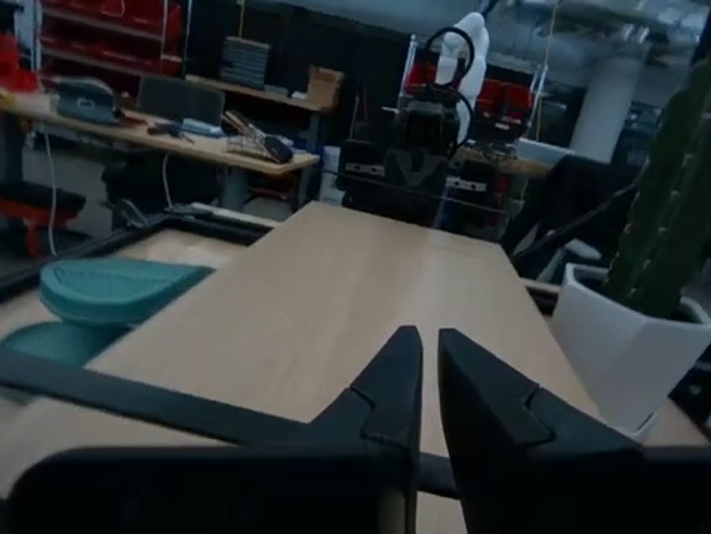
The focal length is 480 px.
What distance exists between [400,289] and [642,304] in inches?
10.25

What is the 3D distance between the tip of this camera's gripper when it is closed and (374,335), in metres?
0.125

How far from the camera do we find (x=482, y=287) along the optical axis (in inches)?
13.34

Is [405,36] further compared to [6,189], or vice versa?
[405,36]

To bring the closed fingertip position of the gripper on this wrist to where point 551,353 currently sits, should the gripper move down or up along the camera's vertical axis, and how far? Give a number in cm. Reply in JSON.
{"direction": "down", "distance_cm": 2.8}

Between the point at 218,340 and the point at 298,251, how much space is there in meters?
0.140

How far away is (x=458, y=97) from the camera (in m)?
0.629

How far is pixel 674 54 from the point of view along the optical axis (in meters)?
4.406

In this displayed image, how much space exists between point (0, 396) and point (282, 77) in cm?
511.1

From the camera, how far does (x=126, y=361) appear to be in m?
0.171

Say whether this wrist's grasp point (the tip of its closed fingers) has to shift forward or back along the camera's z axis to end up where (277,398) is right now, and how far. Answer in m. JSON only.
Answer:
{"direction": "forward", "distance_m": 0.062}

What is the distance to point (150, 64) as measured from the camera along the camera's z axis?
5068mm

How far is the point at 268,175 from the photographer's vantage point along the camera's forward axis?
2326mm

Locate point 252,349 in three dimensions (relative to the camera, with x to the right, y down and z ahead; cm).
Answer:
(-4.1, 3.3, 19.8)

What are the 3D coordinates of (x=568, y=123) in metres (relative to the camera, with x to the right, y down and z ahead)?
(2.160, -1.451, 4.729)

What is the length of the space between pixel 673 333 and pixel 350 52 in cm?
498.6

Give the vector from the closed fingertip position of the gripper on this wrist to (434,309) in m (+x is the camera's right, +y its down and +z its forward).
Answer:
(0.030, 0.005, 0.173)

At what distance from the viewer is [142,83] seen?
306.3 centimetres

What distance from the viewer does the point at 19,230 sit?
3.028m

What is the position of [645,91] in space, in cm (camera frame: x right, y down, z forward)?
(285.2, -173.0, 452.3)

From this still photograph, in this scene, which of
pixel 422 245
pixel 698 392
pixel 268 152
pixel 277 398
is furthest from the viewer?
pixel 268 152

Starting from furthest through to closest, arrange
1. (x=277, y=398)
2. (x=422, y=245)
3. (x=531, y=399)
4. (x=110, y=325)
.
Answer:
(x=422, y=245), (x=110, y=325), (x=277, y=398), (x=531, y=399)

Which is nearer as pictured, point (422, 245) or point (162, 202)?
point (422, 245)

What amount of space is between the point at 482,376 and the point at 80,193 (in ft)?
12.736

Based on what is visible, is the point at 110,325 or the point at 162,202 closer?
the point at 110,325

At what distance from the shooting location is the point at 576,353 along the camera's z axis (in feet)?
1.427

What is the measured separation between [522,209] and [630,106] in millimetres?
3119
